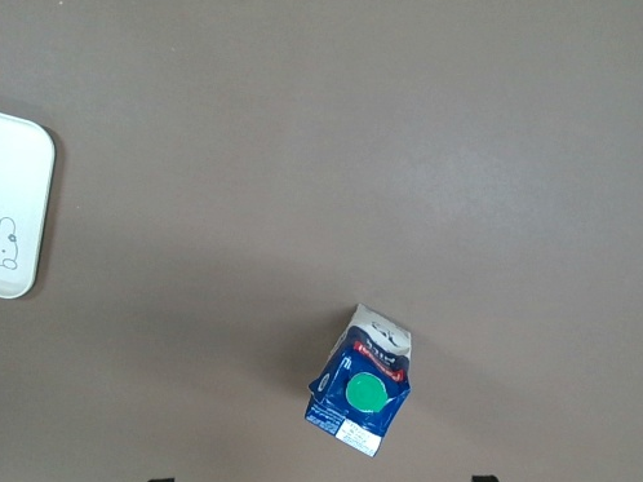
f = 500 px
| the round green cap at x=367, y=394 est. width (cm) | 3 |
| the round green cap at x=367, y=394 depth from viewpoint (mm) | 425 |
